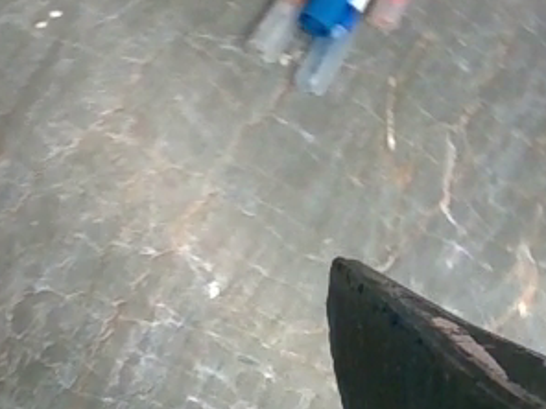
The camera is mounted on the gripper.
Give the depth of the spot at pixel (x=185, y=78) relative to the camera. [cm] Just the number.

33.6

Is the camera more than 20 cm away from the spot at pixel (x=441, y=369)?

No

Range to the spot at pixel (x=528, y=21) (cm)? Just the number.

42.4

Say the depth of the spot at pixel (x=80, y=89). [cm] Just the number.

31.4

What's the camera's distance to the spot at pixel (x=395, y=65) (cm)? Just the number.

38.6

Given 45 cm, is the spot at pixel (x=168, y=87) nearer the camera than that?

Yes

